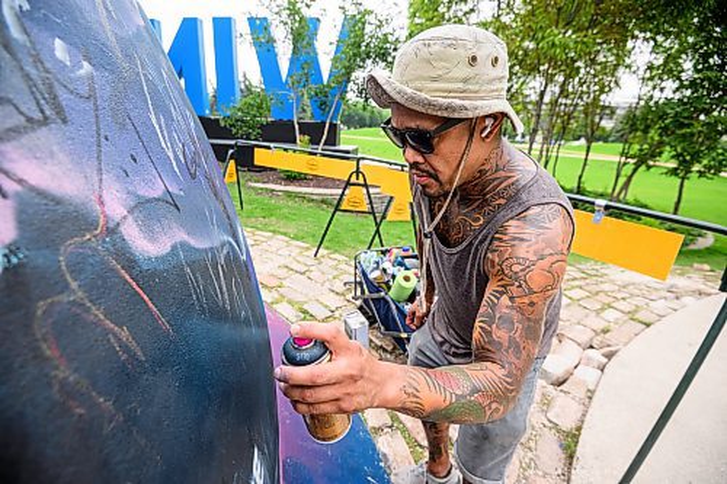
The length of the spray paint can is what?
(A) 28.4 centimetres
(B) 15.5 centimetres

(B) 15.5 centimetres

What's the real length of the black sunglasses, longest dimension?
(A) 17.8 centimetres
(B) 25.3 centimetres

(A) 17.8 centimetres

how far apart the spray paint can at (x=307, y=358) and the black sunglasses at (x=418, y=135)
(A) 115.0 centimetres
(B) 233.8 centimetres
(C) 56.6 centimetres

(C) 56.6 centimetres

